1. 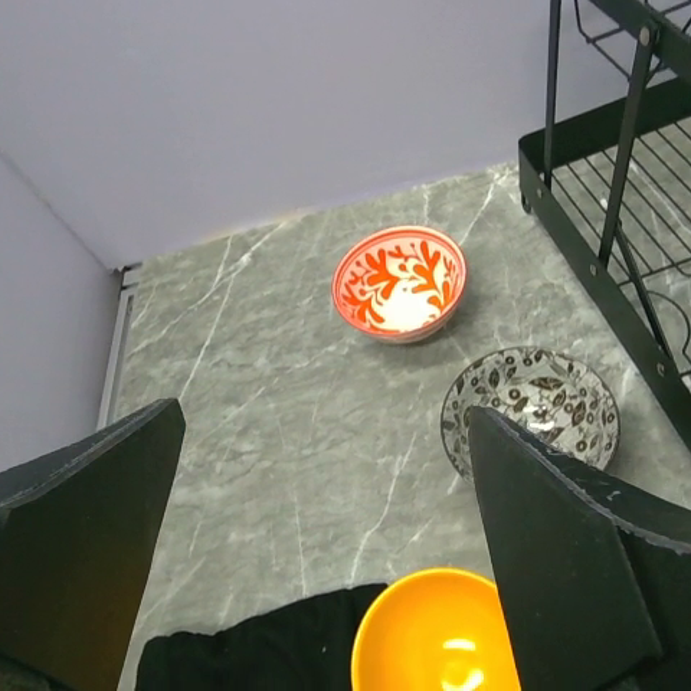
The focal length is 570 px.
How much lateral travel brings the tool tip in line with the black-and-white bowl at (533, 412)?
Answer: 14.7 cm right.
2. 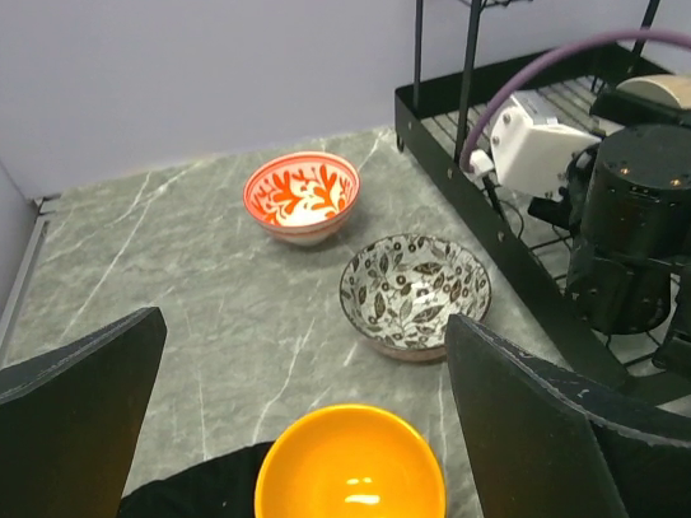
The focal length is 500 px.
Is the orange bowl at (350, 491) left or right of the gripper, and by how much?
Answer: My estimate is 2.4 cm right.
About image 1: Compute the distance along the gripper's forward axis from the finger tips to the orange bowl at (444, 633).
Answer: Close to 0.7 cm.
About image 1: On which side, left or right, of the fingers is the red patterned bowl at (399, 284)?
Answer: Going by the photo, right.
